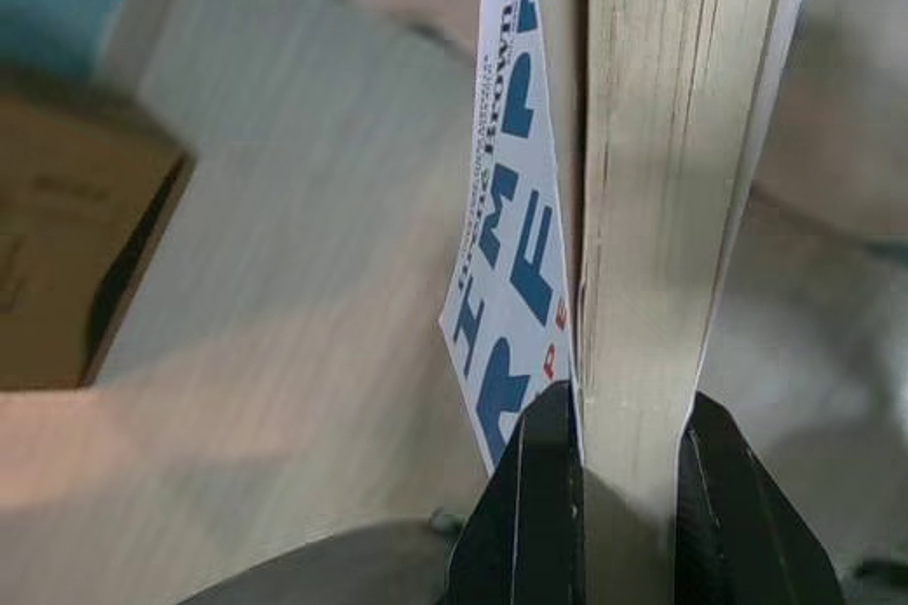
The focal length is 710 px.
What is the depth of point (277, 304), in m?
0.929
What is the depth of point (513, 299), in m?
0.166
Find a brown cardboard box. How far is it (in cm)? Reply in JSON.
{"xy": [93, 178], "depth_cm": 90.9}
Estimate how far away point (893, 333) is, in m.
0.600
